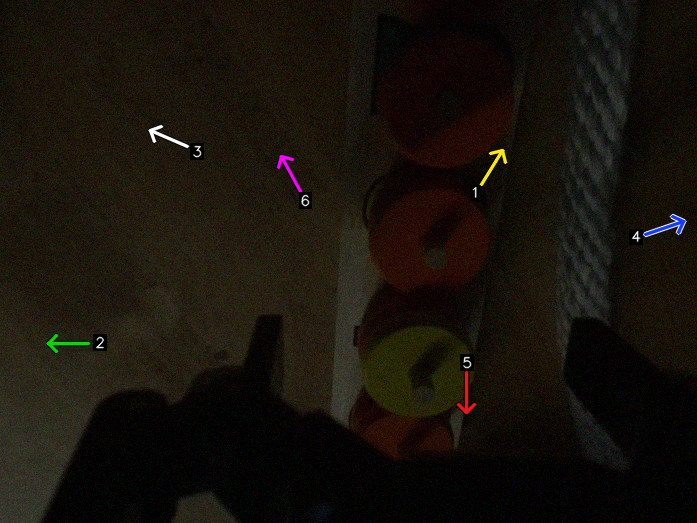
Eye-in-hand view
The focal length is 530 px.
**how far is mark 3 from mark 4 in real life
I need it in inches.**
7.5

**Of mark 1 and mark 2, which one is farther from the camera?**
mark 2

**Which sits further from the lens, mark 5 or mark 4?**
mark 5

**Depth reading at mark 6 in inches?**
7.2

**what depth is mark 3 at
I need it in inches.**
7.0

